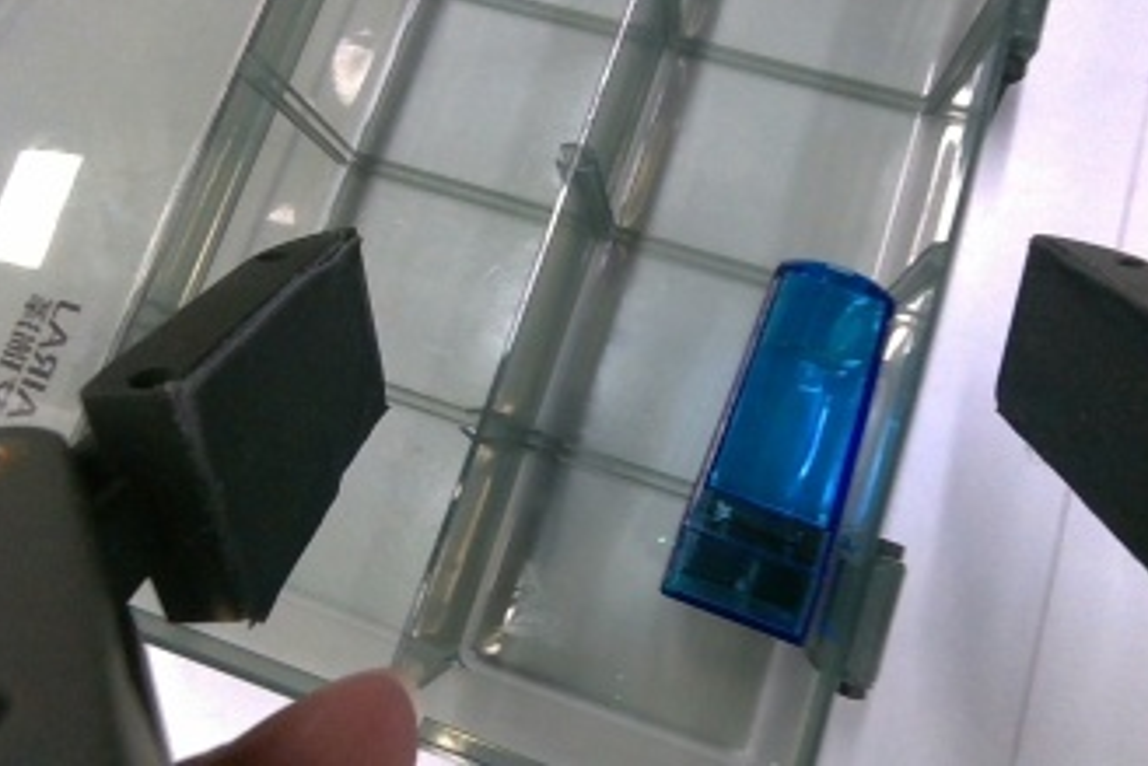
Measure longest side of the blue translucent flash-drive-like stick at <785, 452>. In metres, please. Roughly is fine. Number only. 0.05
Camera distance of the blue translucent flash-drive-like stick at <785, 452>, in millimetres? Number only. 109
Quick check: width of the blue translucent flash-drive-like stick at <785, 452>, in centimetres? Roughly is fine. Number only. 2
